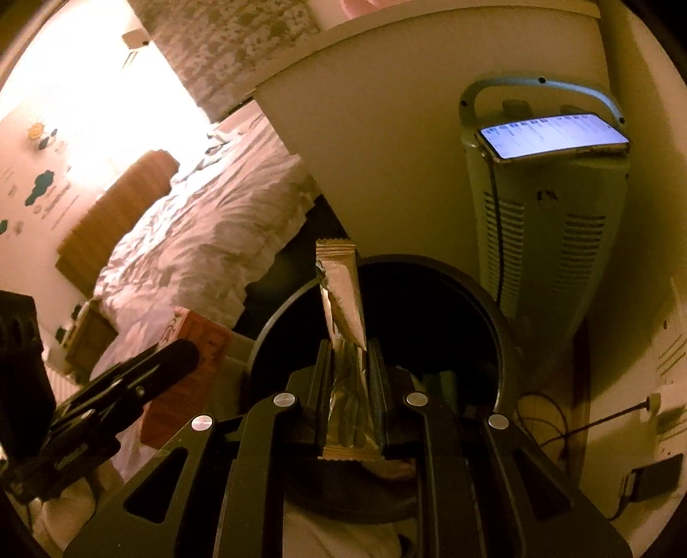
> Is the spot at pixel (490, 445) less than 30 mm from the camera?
No
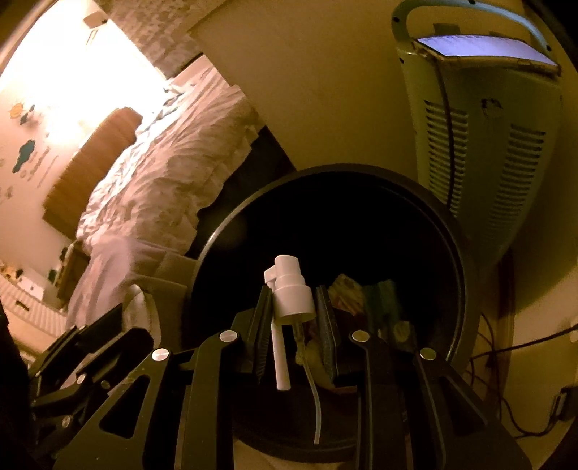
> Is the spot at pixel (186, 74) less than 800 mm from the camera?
No
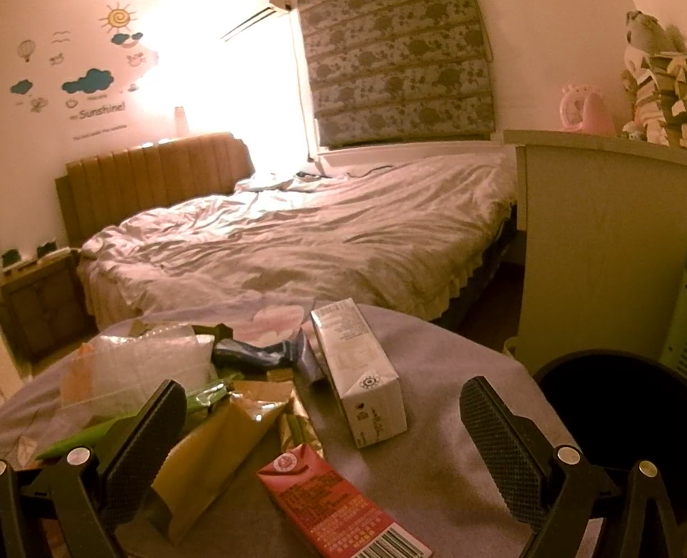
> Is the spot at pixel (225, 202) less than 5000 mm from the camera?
Yes
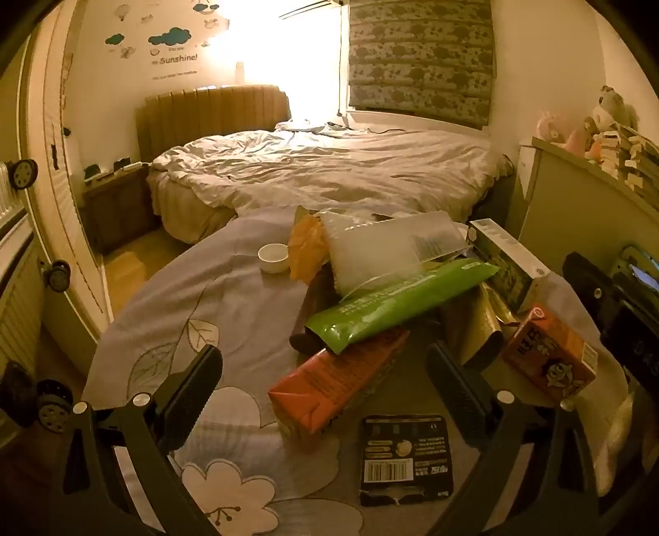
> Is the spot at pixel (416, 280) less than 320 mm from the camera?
Yes
